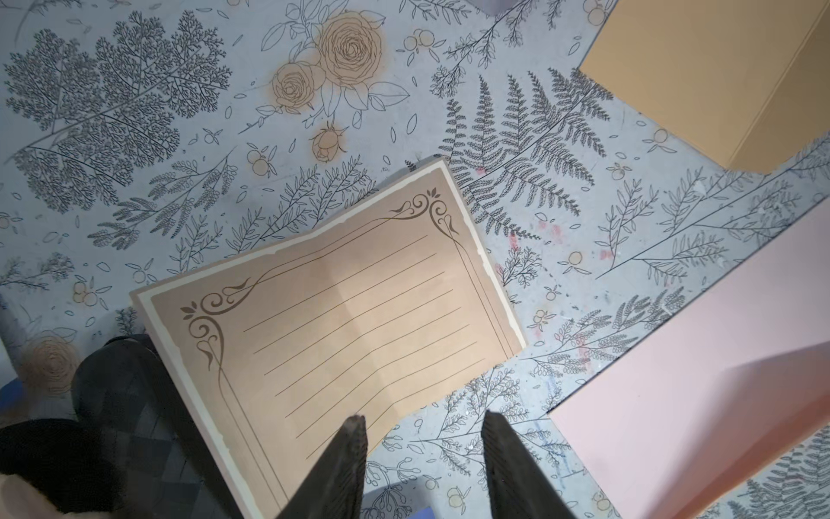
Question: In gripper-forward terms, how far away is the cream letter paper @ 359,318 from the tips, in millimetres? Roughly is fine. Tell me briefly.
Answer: Estimated 94 mm.

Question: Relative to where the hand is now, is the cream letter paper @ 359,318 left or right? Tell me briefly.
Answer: That's left.

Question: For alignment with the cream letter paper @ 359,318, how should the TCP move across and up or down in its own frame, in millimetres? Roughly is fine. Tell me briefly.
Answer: You'd move 40 mm left and 31 mm down.

